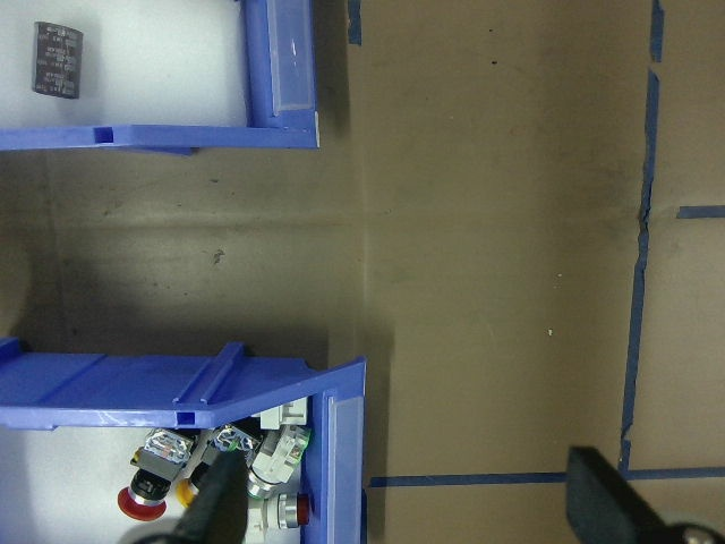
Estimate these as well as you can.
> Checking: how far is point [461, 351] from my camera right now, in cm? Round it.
45 cm.
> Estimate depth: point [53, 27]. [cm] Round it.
37 cm.
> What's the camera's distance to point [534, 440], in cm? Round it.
47 cm.
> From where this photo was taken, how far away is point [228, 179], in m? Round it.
0.42 m.
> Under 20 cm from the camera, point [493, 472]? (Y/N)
N.
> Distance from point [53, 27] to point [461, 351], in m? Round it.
0.40 m.
